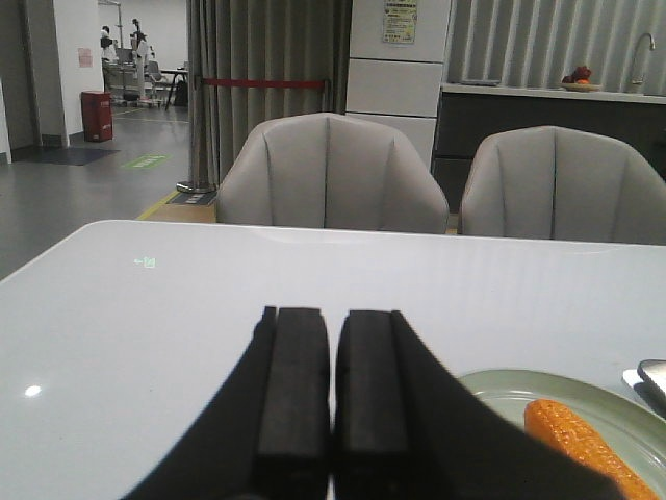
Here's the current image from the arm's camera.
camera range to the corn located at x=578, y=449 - 33.2 centimeters.
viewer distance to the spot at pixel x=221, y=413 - 7.7 centimeters.
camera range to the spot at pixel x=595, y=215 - 115.0 centimeters.
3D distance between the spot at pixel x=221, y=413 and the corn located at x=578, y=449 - 32.9 centimeters.
